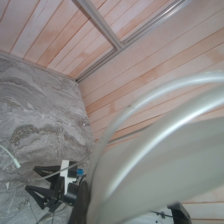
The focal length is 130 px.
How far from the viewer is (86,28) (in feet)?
2.042

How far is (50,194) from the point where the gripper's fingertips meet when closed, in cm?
30.0

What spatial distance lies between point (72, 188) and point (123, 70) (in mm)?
693

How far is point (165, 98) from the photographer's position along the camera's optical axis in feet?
2.449

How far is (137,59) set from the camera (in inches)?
31.58

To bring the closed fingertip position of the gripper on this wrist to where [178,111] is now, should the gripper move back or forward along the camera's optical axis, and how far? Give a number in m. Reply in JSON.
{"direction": "back", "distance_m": 0.025}

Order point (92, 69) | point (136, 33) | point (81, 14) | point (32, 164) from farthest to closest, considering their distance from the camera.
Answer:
point (92, 69) → point (136, 33) → point (81, 14) → point (32, 164)

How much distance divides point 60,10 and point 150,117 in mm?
660

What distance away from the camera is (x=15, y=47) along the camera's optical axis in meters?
0.515

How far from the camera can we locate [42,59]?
644 millimetres

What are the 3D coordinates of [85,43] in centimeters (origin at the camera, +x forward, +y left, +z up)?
(70.0, 15.3, 35.8)

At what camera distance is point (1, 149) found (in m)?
0.354

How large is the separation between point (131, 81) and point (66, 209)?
0.710 m

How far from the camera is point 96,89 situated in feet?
2.991

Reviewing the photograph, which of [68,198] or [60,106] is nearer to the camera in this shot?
[68,198]

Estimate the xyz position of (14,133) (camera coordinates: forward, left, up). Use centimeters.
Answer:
(40.4, 35.8, -7.4)

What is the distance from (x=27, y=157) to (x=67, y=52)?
554 mm

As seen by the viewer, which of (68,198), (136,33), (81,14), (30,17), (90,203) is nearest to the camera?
(90,203)

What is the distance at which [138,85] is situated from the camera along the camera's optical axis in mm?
801

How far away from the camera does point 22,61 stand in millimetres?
558

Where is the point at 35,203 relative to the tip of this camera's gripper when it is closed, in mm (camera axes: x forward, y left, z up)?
(296, 246, -244)

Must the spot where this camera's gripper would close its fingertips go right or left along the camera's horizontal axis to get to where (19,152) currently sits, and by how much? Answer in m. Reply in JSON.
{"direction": "left", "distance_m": 0.314}

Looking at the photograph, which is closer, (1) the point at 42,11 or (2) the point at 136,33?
(1) the point at 42,11

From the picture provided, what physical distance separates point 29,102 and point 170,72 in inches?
28.58

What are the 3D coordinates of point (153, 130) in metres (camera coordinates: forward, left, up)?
(0.067, -0.020, -0.009)

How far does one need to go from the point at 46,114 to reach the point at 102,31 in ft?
1.643

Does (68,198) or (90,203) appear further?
(68,198)
